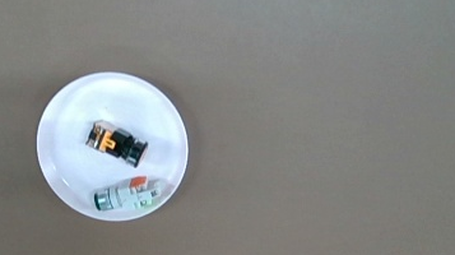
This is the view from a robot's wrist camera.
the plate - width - 18.4 cm.
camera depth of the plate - 59.0 cm.
